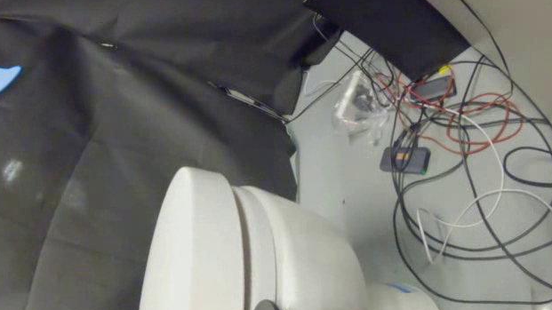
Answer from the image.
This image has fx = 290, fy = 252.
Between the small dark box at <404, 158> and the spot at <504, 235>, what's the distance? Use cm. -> 26.0 cm
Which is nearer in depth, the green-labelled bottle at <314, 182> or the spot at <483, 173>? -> not in this picture
